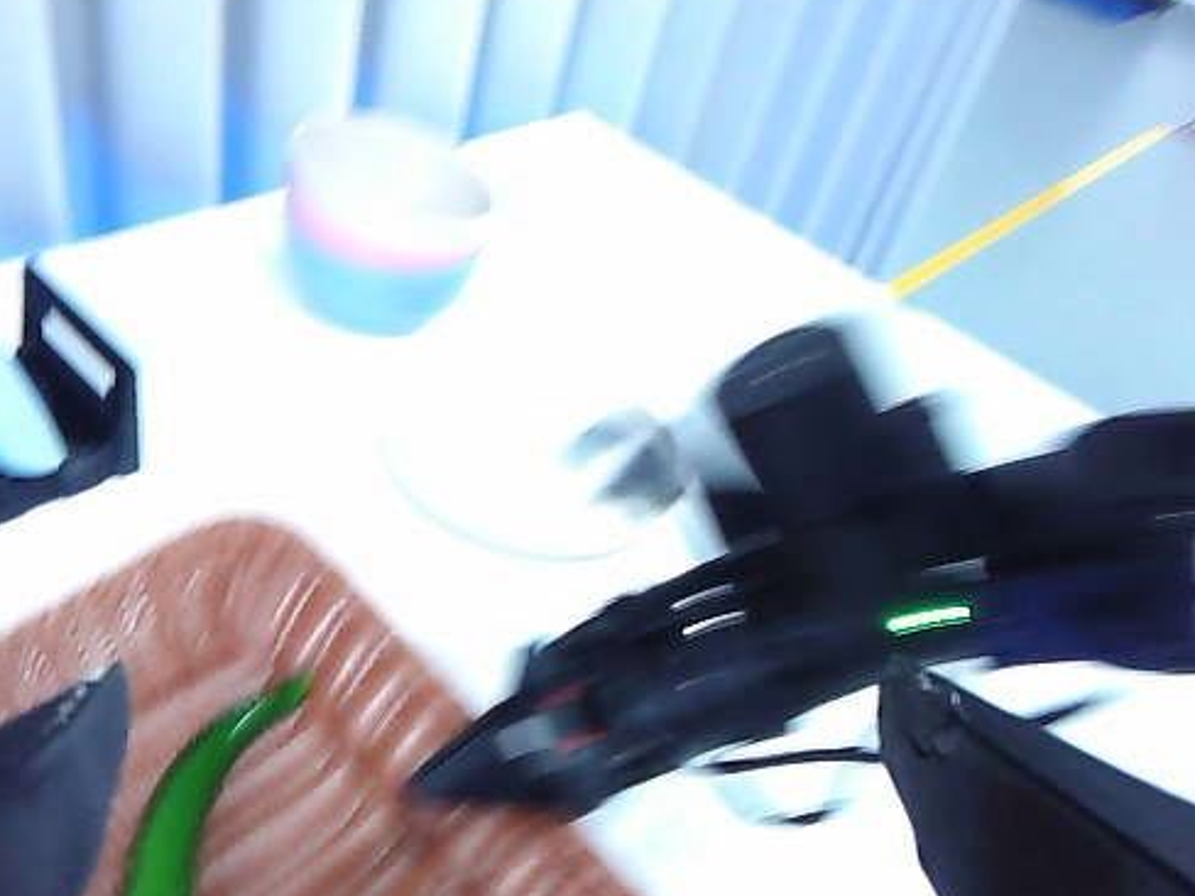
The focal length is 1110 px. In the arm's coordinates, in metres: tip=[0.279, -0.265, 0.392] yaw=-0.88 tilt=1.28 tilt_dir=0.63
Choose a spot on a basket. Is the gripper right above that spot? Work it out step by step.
Basket: pixel (322, 845)
Going straight down, the gripper lands: below the image
Offset right in the image ≈ -0.019 m
Offset up in the image ≈ -0.037 m (measured parallel to the ground, though from here the point appears above the landing spot)
Image right, in the arm's axes = (cos(yaw), sin(yaw)) = (cos(-0.88), sin(-0.88)) = (0.637, -0.771)
Image up, in the arm's axes = (-sin(yaw), cos(yaw)) = (0.771, 0.637)
Move = offset right · image right + offset up · image up = -0.019 · (0.637, -0.771) + (-0.037) · (0.771, 0.637) = (-0.041, -0.009) m
Target = tip + move = (0.279, -0.265) + (-0.041, -0.009) = (0.238, -0.274) m
Distance to move = √((-0.041)² + (-0.009)²) = 0.042 m
Lined up (within 0.02 m)? 0.042 ≥ 0.02, so no
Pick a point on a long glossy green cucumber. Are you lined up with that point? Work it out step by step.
Long glossy green cucumber: pixel (175, 892)
Going straight down, the gripper lands: below the image
Offset right in the image ≈ -0.029 m
Offset up in the image ≈ -0.042 m (measured parallel to the ground, though from here the point appears above the landing spot)
Image right, in the arm's axes = (cos(yaw), sin(yaw)) = (cos(-0.88), sin(-0.88)) = (0.637, -0.771)
Image up, in the arm's axes = (-sin(yaw), cos(yaw)) = (0.771, 0.637)
Move = offset right · image right + offset up · image up = -0.029 · (0.637, -0.771) + (-0.042) · (0.771, 0.637) = (-0.051, -0.004) m
Target = tip + move = (0.279, -0.265) + (-0.051, -0.004) = (0.228, -0.269) m
Distance to move = √((-0.051)² + (-0.004)²) = 0.051 m
Lined up (within 0.02 m)? 0.051 ≥ 0.02, so no
